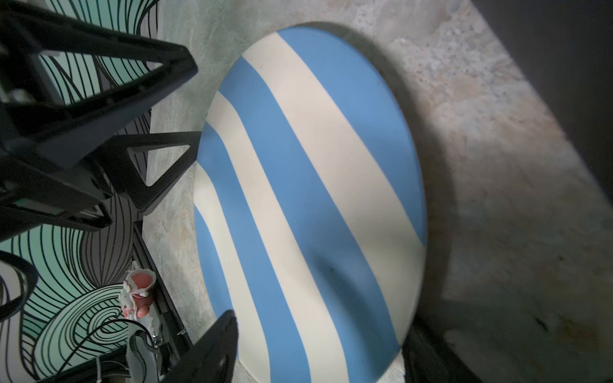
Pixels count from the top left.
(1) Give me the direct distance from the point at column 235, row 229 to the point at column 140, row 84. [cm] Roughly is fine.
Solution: 10 centimeters.
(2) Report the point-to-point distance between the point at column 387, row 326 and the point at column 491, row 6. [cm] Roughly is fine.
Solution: 12 centimeters.
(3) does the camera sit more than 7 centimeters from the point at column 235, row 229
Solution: Yes.
